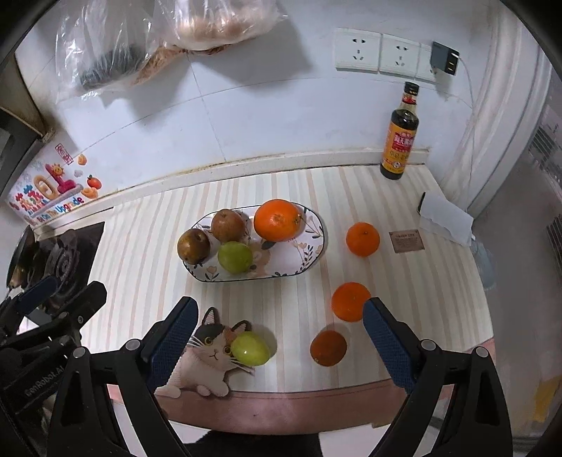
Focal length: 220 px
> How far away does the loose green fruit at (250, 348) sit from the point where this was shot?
281 millimeters
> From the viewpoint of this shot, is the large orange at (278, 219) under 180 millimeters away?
no
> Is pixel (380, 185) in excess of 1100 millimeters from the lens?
no
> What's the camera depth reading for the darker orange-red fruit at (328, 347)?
268 millimeters
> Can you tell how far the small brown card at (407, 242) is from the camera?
382 millimeters
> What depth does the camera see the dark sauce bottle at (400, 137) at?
364 millimeters
